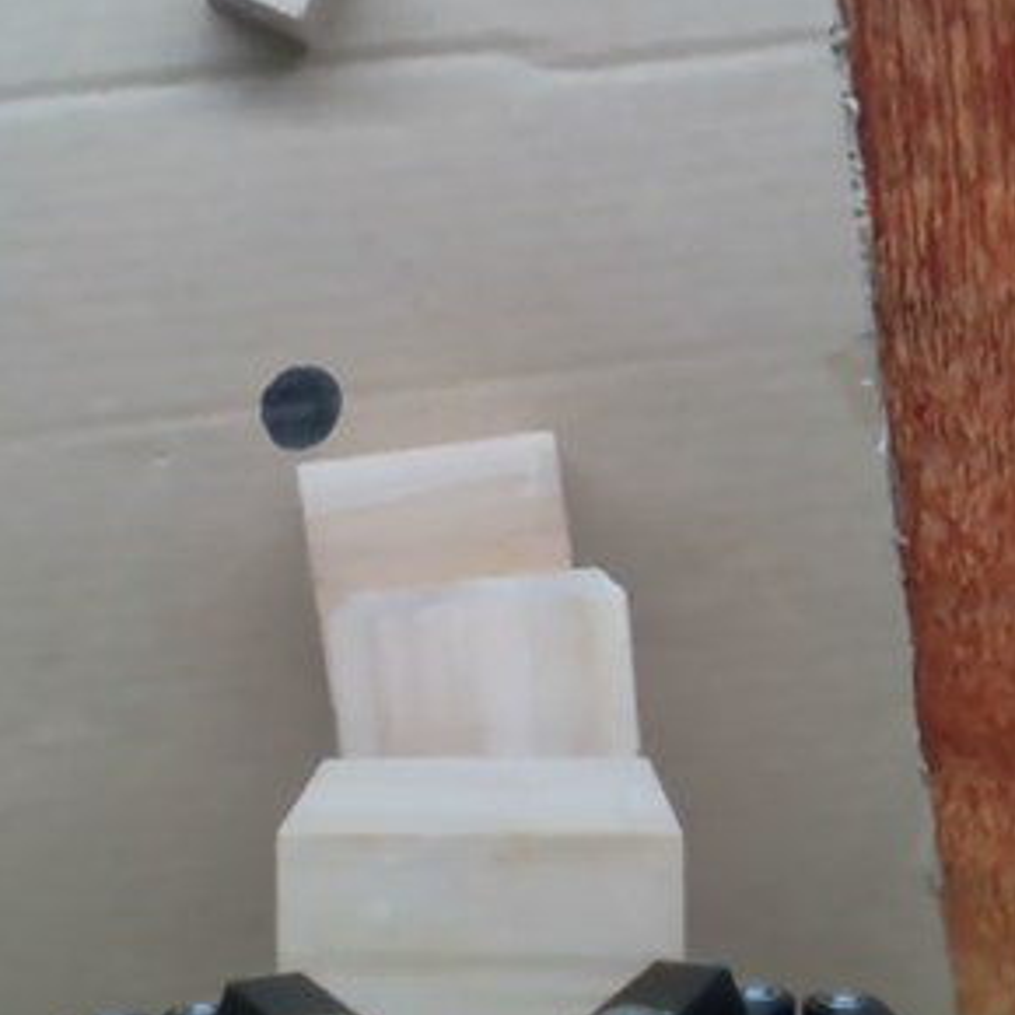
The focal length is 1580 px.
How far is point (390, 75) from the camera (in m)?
0.416
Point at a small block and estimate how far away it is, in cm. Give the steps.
Position in the image: (421, 516)
Edge pixels: (310, 539), (563, 503)
Span in pixels = sqrt((563 - 310)^2 + (539 - 503)^2) = 256 px
True span: about 5.9 cm
Distance = focal length * true span / span in pixels = 1580 * 5.9 / 256 = 36.4 cm
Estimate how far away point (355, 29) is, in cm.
41.5
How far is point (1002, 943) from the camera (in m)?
0.446
